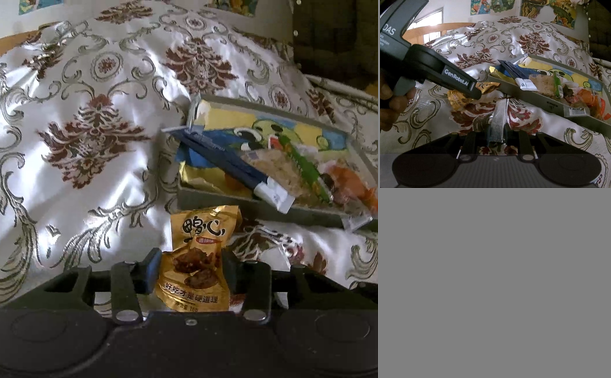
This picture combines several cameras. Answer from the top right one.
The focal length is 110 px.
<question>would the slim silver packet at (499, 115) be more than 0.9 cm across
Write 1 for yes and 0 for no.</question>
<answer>1</answer>
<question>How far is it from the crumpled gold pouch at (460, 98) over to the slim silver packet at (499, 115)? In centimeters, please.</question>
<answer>7.5 cm</answer>
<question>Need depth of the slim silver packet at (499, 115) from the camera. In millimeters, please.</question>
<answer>146 mm</answer>
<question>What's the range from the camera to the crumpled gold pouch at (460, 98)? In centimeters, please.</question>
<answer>17.4 cm</answer>
